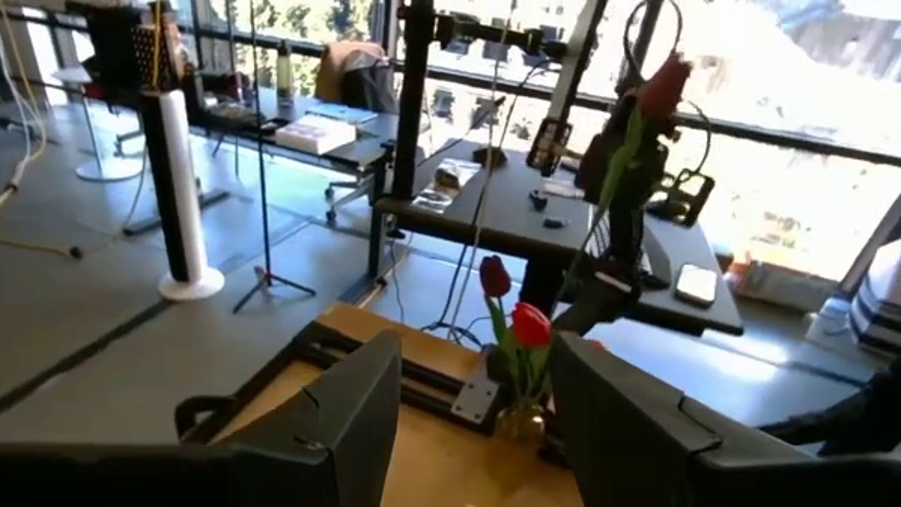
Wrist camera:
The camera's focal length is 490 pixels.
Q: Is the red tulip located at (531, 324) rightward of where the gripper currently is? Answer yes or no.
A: Yes
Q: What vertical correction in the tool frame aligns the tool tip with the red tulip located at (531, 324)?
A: Down by 0.140 m
